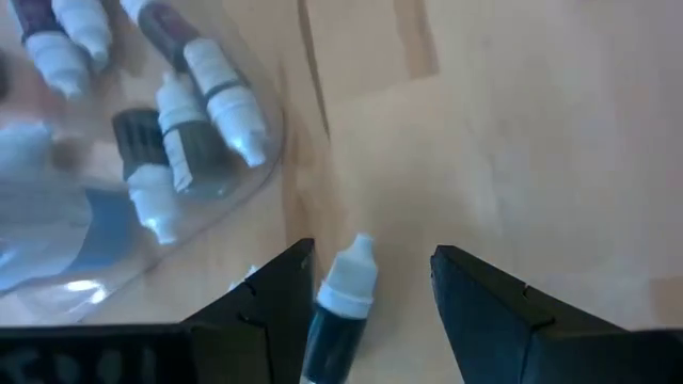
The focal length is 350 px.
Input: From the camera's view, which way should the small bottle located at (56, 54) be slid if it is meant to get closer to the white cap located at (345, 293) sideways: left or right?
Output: right
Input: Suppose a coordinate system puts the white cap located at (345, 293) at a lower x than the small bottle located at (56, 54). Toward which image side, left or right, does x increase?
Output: left
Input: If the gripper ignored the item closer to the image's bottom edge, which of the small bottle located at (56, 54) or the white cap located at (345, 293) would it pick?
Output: the small bottle
